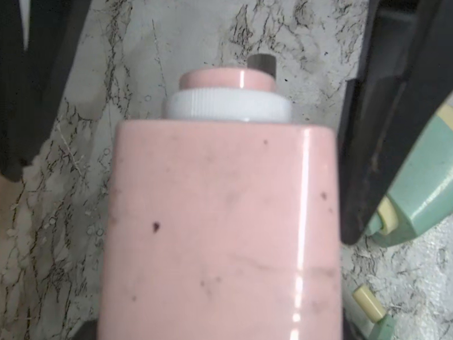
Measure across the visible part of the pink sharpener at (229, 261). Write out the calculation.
Real span ≈ 5.0 cm
Edges: (103, 261), (340, 261)
Span in pixels = 340 - 103 = 237 px
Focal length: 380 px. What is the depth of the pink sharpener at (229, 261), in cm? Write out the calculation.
Distance from the camera = focal length × real span / span in pixels = 380 × 5.0 / 237 = 8.0 cm
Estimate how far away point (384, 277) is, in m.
0.26
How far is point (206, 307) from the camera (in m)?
0.08
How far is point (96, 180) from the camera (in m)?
0.30
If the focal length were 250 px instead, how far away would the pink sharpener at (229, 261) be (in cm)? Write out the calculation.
Distance from the camera = focal length × real span / span in pixels = 250 × 5.0 / 237 = 5.3 cm
